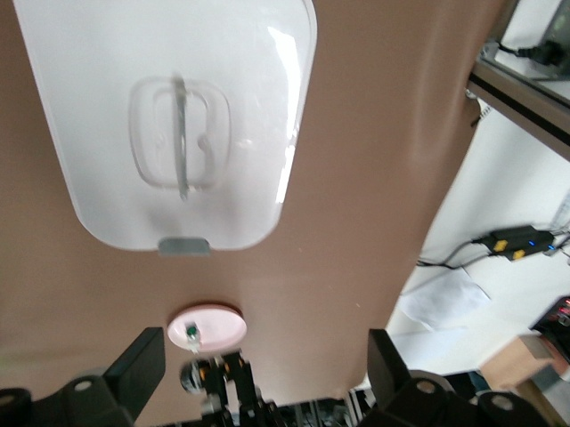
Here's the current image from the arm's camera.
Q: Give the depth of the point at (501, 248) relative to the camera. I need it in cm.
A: About 82.9 centimetres
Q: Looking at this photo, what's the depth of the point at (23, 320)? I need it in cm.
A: About 71.1 centimetres
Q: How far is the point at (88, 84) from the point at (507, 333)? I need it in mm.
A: About 1455 millimetres
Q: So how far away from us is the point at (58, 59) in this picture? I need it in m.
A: About 0.277 metres
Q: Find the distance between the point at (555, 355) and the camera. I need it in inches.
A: About 48.7 inches
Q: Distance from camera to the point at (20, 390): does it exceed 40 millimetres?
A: Yes
